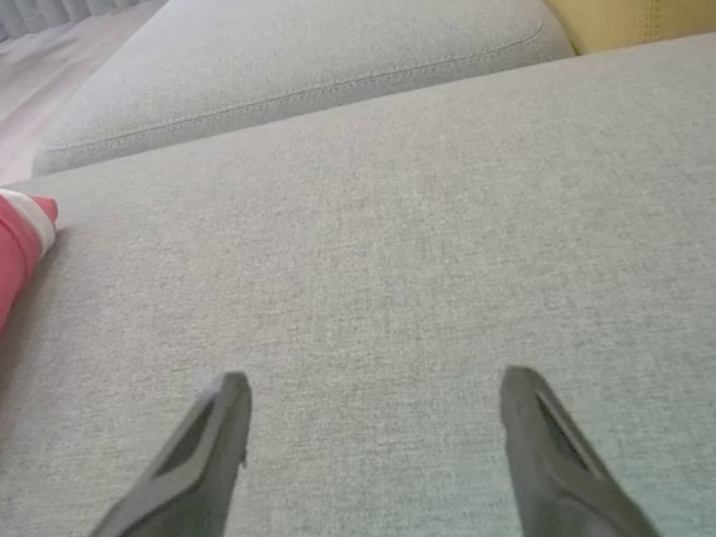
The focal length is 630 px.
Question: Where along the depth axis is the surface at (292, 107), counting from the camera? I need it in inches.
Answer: Roughly 23.7 in.

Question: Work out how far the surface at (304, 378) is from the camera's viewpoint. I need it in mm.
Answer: Estimated at 190 mm.

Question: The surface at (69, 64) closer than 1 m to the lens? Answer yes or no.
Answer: No

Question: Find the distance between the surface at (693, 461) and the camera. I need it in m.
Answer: 0.142 m or so.

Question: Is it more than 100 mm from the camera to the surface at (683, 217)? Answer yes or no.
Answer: Yes

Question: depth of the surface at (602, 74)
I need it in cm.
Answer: It's 34.2 cm away.

